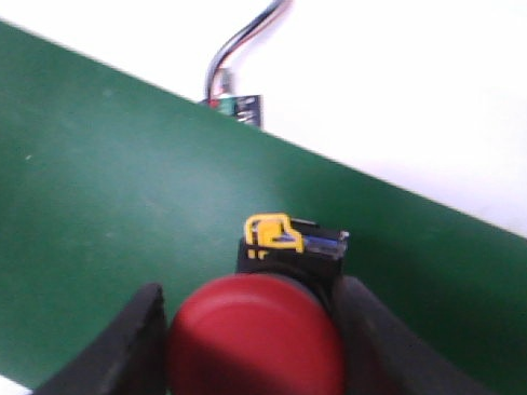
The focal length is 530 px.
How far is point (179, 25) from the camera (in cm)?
31.1
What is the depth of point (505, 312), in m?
0.22
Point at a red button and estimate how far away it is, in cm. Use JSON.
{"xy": [255, 351], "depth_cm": 9.8}
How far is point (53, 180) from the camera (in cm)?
24.6
